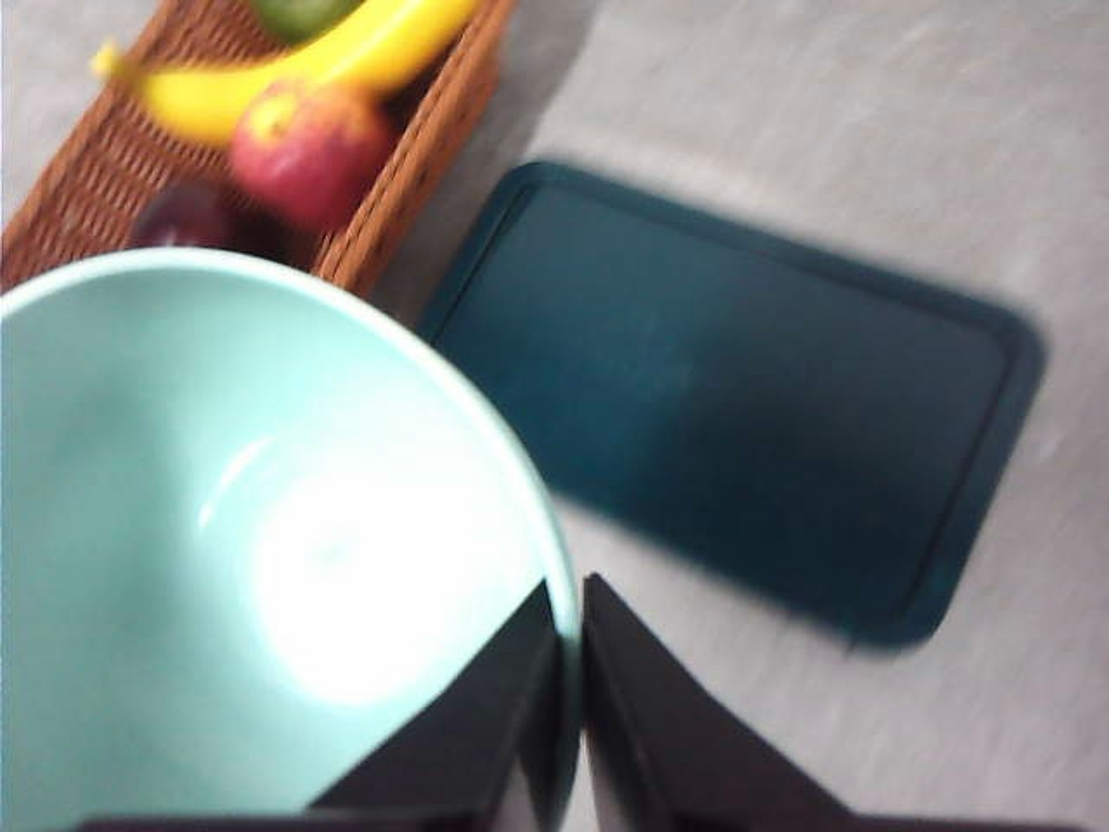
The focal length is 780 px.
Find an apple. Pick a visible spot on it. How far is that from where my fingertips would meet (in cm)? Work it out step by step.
Where the fingertips would meet: at (574, 601), depth ≈ 12.3 cm
Apple: at (309, 144), depth ≈ 35.6 cm
Forward = object depth - fingertip depth = 35.6 - 12.3 = 23.3 cm
Right of the fingertips ≈ -11.8 cm
Down from the fingertips ≈ -15.2 cm
Straight-line distance = sqrt(forward^2 + right^2 + down^2) = sqrt(23.3^2 + (-11.8)^2 + (-15.2)^2) = 30.2 cm
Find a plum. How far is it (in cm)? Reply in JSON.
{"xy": [181, 214], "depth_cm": 36.5}
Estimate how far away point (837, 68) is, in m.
0.392
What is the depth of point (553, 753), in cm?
10.4
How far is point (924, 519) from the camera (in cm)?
31.8
